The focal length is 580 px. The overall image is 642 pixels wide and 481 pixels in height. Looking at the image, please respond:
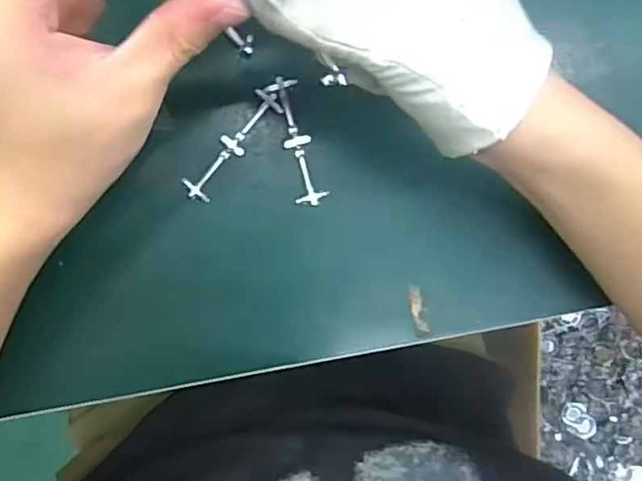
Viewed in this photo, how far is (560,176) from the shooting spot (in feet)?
0.814

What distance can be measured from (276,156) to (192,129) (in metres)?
0.049

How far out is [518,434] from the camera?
0.796m

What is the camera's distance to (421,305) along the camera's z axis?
0.347m

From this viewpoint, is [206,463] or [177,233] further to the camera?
[206,463]

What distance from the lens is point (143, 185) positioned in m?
0.319

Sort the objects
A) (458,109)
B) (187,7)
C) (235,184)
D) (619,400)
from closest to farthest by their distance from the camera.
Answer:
(187,7) → (458,109) → (235,184) → (619,400)

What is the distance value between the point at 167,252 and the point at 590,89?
1.018ft

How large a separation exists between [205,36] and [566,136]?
145 millimetres

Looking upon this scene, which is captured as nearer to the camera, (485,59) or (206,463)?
(485,59)

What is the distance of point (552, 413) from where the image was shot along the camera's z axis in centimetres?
117.0

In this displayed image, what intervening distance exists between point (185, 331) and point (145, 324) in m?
0.024

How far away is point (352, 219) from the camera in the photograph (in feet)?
1.134

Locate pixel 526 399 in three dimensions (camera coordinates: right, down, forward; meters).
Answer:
(0.262, 0.203, 0.787)

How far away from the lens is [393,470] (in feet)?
1.240

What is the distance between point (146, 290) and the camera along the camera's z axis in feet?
1.091

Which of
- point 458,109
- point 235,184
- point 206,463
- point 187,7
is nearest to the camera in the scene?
point 187,7

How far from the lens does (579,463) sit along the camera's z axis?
3.842 ft

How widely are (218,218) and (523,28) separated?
0.184 metres

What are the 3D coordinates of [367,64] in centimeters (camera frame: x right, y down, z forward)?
(1.6, -6.2, 20.5)

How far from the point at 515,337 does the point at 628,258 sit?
51.5cm

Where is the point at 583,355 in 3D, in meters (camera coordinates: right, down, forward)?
(0.489, 0.213, 1.153)

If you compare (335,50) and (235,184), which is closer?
(335,50)
